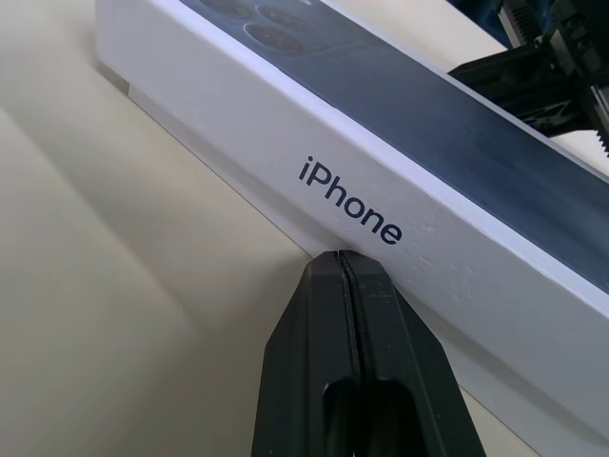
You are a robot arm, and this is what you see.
Is the white box located at column 129, row 89 in front of point column 117, row 346, as seen from the camera?
no
Find the depth of point column 122, row 114. Roughly is fine.
4 inches
Identify the one closer to the camera: point column 134, row 22 or point column 151, row 348.
point column 151, row 348
point column 458, row 321 further from lens than point column 357, row 71
no
